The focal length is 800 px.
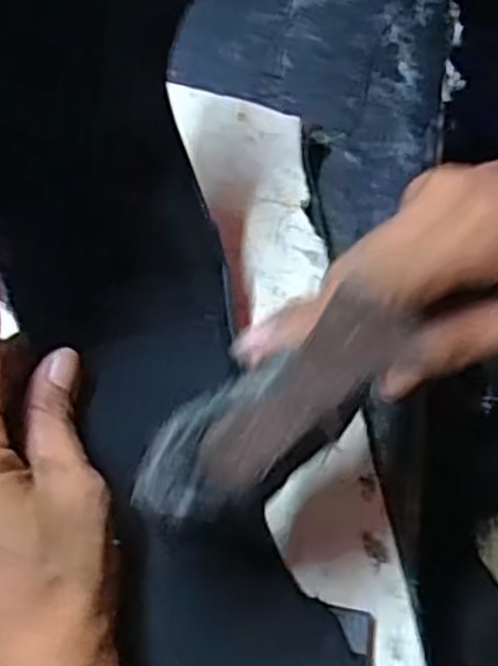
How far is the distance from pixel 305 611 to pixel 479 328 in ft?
0.365

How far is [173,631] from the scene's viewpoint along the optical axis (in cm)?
26.9

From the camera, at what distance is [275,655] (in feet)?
0.880

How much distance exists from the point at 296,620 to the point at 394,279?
12.0 centimetres

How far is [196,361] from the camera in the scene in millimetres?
303

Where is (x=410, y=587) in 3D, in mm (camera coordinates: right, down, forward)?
(57, 90, 286)

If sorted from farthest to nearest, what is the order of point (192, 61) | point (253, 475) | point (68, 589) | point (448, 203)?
point (192, 61) > point (448, 203) > point (68, 589) > point (253, 475)

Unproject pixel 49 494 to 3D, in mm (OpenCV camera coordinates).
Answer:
(-61, 49, 244)

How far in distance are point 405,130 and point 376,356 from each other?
21.9cm

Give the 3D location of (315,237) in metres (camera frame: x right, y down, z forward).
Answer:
(0.028, -0.040, 0.339)

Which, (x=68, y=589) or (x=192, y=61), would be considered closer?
(x=68, y=589)

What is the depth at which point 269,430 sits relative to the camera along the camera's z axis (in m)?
0.208

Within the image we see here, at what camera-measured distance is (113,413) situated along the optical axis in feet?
0.960

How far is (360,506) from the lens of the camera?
295mm

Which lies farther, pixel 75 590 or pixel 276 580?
pixel 276 580

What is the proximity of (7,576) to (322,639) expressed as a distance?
0.353 ft

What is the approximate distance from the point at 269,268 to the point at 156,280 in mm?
58

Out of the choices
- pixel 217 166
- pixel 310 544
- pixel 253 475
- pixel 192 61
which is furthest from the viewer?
pixel 192 61

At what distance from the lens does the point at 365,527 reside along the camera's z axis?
293mm

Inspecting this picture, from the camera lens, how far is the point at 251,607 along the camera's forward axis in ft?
0.899

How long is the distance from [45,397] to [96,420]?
0.91 inches

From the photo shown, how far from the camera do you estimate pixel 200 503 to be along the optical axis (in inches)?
8.51

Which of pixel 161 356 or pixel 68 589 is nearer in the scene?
pixel 68 589
